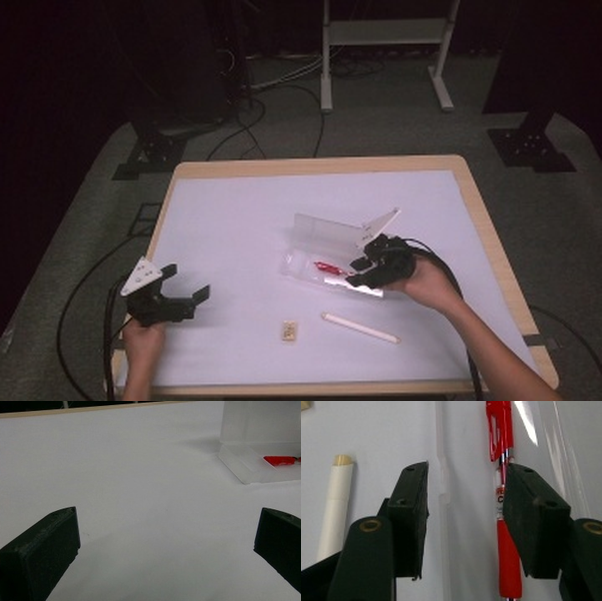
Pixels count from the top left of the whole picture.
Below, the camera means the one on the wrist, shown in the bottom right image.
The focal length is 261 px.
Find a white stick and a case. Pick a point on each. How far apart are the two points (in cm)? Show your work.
White stick: pixel (336, 500), depth ≈ 15.2 cm
Case: pixel (547, 411), depth ≈ 17.2 cm
Gap across the image ≈ 14.4 cm
Depth gap = 17.2 - 15.2 = 2.0 cm
Total distance = √(gap across the image² + depth gap²) = √(14.4² + 2.0²) = 14.5 cm
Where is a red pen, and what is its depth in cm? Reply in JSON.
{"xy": [501, 418], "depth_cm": 16.2}
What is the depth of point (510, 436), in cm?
15.7
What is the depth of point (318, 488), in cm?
16.5
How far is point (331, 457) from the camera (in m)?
0.17
